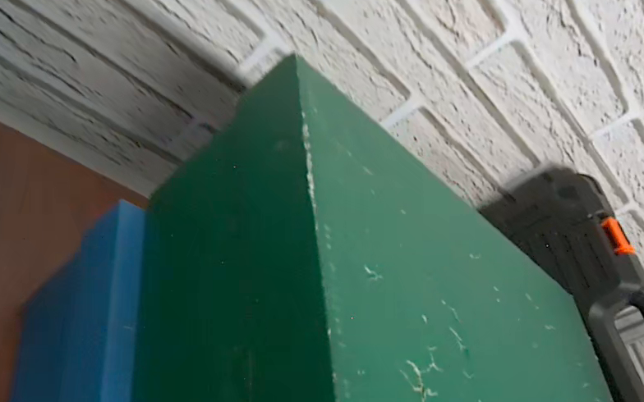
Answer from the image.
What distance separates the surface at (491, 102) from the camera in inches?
19 in
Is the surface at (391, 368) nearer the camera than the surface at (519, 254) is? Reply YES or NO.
YES
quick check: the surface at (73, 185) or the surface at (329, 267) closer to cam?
the surface at (329, 267)
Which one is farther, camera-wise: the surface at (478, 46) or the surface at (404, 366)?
the surface at (478, 46)
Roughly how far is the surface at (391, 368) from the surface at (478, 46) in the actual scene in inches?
13 in
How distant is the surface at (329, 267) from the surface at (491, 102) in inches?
14 in
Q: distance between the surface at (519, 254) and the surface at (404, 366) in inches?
8 in
